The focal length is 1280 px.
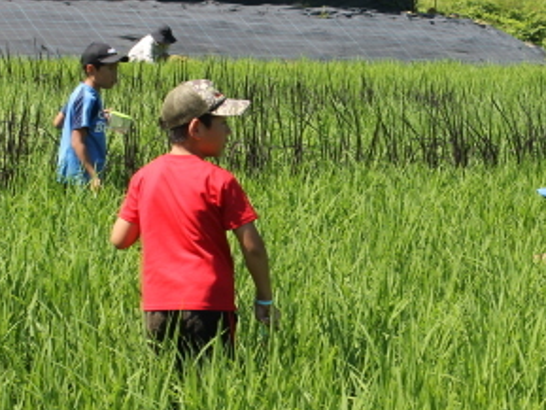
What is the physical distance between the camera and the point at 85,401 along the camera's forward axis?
321 cm

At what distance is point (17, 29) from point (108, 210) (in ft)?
45.4

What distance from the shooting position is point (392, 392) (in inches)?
128

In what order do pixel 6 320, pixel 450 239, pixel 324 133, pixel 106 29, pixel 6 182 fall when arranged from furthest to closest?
pixel 106 29, pixel 324 133, pixel 6 182, pixel 450 239, pixel 6 320

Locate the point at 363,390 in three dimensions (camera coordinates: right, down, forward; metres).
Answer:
(0.24, 0.49, 3.38)

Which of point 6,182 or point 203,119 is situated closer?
point 203,119

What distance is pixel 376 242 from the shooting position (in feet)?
18.2

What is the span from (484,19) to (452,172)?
21.6 metres

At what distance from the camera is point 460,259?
200 inches

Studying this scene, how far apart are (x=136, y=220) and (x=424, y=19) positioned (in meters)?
21.0

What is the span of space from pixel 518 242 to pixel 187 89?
2.52m

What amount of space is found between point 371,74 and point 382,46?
6.27 m

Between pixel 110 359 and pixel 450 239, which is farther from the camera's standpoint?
pixel 450 239

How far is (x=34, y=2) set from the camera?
2106 centimetres

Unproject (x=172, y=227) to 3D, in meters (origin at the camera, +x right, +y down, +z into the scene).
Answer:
(-0.27, 0.06, 3.48)

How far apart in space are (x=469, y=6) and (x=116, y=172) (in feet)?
78.4

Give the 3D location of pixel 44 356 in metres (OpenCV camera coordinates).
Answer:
(-0.65, 0.43, 3.58)

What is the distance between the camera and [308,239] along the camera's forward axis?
549cm

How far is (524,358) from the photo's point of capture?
144 inches

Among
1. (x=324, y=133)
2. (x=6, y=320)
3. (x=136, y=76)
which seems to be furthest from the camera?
(x=136, y=76)

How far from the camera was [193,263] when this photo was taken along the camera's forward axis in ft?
11.4

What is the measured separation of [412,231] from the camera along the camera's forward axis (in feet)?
18.9

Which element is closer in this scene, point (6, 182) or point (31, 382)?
point (31, 382)
